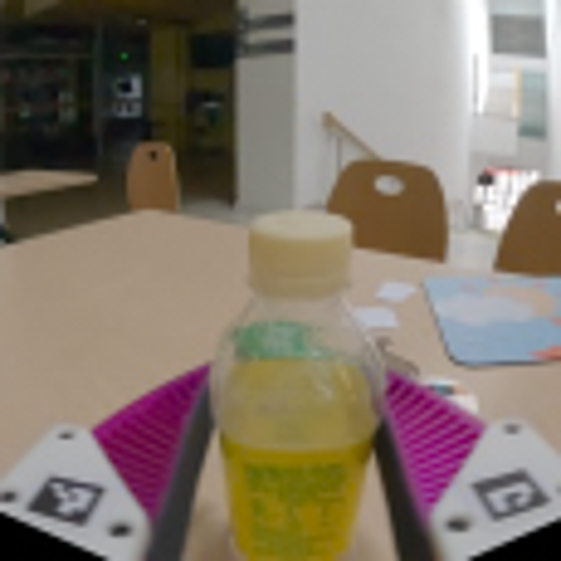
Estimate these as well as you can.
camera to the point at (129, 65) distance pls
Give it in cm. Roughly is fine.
That's 761 cm.

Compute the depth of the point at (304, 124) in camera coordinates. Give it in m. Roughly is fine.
About 3.64 m from the camera.

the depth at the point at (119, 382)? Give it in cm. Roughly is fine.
I'd estimate 33 cm.

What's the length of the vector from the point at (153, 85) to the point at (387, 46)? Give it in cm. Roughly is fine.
539 cm

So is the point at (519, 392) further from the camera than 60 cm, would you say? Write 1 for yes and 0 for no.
0

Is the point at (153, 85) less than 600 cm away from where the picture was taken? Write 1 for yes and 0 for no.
0

